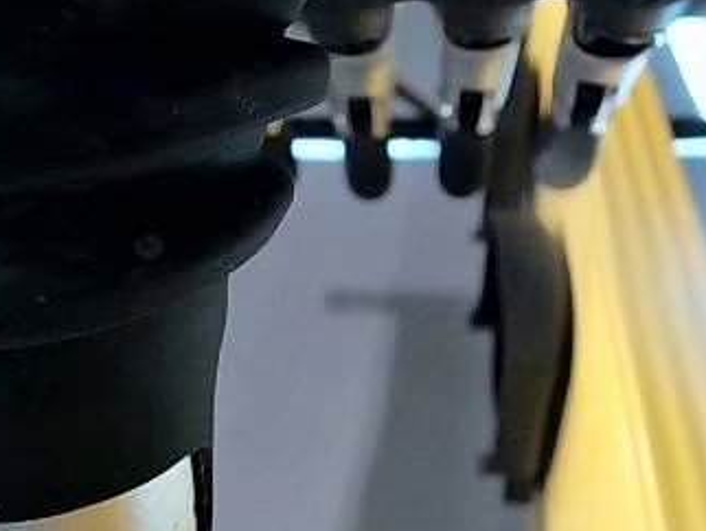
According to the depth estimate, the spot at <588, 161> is 0.171 metres from the camera.
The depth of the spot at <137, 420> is 0.077 metres.
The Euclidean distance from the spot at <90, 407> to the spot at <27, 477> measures 0.011 metres.
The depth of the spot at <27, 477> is 0.074 metres.
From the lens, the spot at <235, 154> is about 0.069 metres away.
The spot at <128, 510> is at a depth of 0.082 metres.
